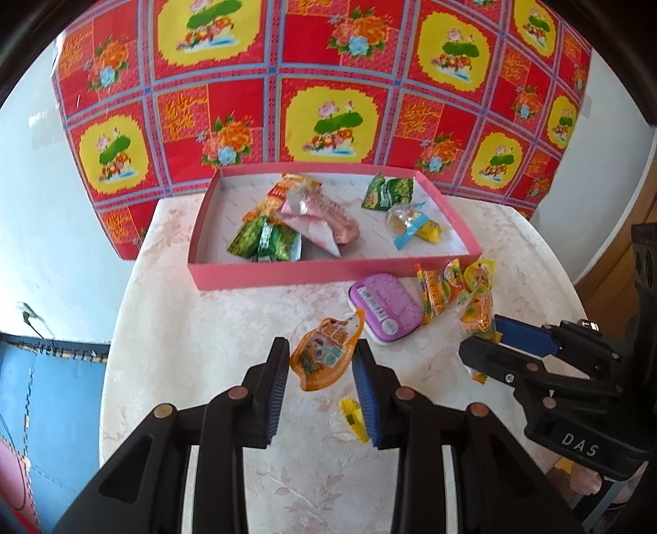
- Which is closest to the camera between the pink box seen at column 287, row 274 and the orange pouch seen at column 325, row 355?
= orange pouch
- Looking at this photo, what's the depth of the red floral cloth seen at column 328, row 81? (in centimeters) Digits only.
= 22.0
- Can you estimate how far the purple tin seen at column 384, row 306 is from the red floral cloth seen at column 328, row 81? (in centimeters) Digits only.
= 25.1
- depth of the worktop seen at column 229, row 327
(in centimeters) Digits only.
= 18.3
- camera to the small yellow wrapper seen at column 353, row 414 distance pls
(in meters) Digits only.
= 0.129
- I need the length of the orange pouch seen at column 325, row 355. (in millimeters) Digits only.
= 45
